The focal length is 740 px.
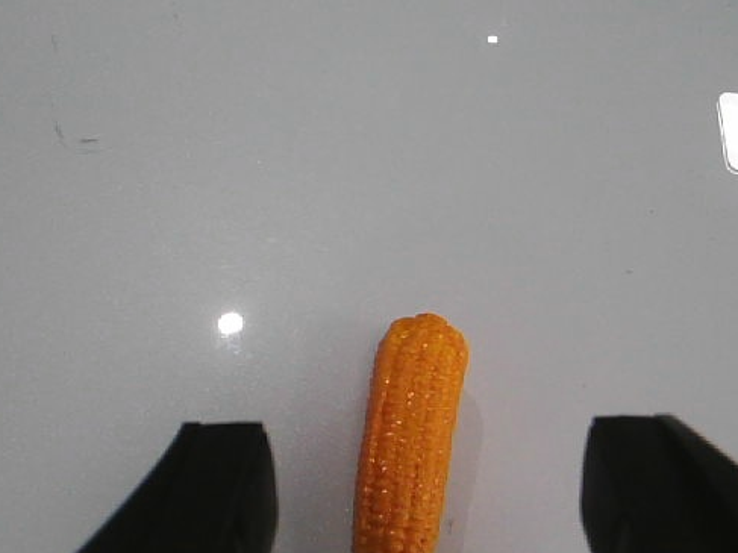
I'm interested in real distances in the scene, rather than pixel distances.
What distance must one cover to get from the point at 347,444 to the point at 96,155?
0.255 m

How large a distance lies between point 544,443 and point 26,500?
0.251 metres

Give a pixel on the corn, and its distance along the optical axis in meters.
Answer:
(411,458), 0.332 meters

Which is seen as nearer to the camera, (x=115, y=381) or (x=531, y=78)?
(x=115, y=381)

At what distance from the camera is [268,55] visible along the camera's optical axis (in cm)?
54.8

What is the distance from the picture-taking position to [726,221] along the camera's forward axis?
1.516ft

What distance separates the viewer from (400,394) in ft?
1.145

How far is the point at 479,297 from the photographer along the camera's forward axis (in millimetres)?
429

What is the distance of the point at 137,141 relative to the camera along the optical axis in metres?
0.497

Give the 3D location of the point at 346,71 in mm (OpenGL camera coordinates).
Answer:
(-16, 147, -540)

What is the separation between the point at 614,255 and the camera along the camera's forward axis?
0.447m

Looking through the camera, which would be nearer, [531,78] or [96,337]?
[96,337]

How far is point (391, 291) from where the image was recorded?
431 mm

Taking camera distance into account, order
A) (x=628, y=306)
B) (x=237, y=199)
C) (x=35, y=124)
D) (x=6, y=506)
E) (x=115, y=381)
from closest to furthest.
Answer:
(x=6, y=506) → (x=115, y=381) → (x=628, y=306) → (x=237, y=199) → (x=35, y=124)

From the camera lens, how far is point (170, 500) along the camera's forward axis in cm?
9.5

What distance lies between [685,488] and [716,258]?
1.290 ft

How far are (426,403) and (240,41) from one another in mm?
335

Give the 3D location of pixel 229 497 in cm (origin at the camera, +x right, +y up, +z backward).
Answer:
(-1.7, -2.8, -9.5)
